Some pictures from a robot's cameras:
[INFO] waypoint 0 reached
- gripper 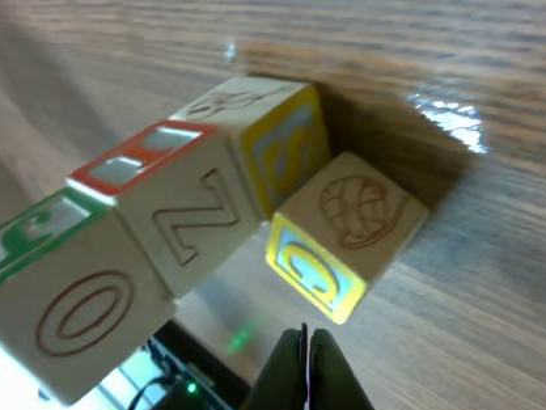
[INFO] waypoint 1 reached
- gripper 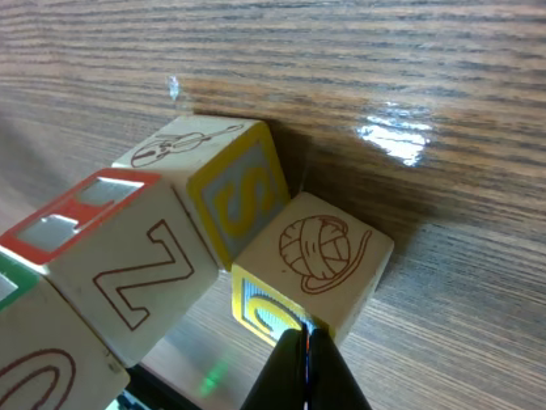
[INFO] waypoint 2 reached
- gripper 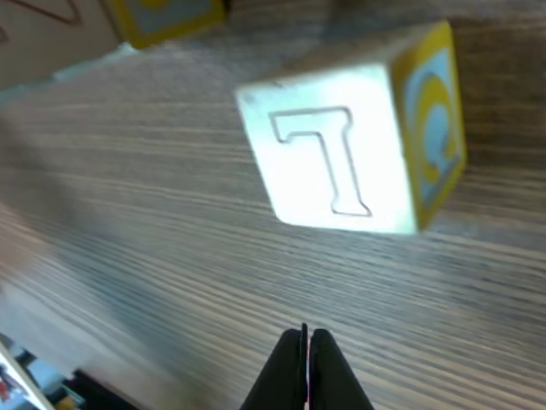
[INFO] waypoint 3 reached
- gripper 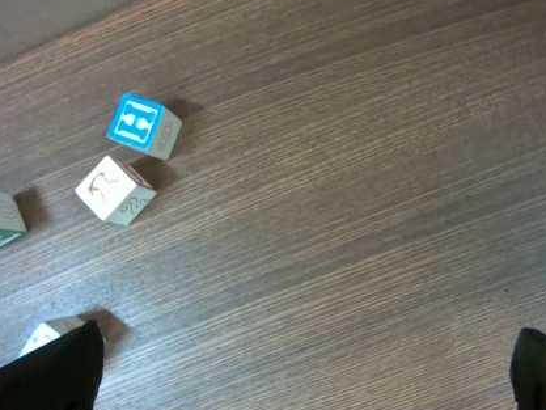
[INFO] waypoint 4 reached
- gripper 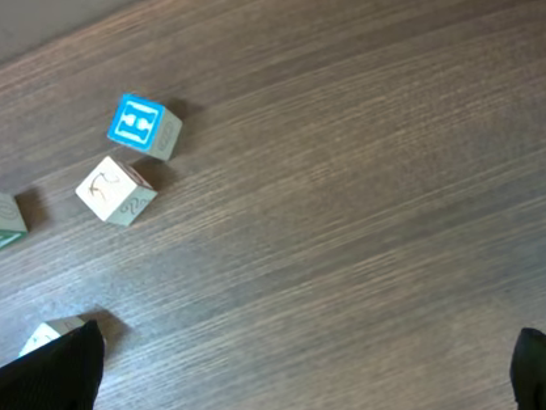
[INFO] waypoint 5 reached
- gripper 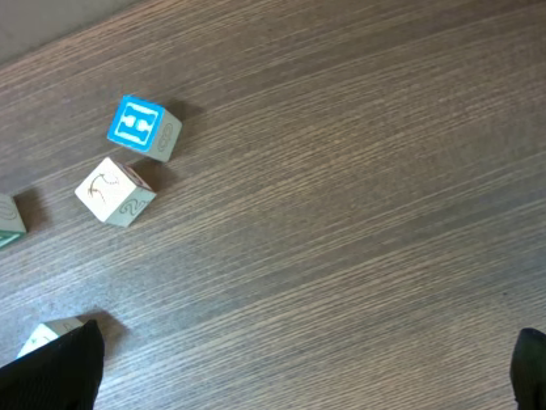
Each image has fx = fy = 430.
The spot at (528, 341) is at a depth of 85 millimeters.
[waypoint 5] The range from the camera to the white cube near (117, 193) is 268 millimeters.
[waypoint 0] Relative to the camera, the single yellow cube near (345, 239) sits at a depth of 103 millimeters.
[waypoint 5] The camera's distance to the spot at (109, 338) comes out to 288 millimeters.
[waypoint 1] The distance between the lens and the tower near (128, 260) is 89 millimeters.
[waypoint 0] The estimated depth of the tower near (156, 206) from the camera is 93 millimeters.
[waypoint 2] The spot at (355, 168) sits 68 millimeters from the camera.
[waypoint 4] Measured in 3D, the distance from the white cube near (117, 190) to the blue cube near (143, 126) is 43 millimeters.
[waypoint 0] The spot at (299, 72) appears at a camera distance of 115 millimeters.
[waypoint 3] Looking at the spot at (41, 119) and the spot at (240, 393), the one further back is the spot at (41, 119).
